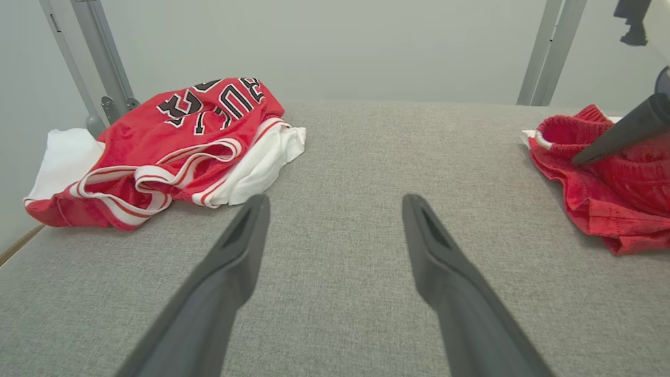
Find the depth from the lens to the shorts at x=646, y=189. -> about 24.2 cm
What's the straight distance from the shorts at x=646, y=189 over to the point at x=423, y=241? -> about 25.8 cm
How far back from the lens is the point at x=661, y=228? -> about 22.2 cm
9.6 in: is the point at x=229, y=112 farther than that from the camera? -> yes
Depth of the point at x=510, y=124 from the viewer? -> about 40.3 cm
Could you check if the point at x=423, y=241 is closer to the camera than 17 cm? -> yes
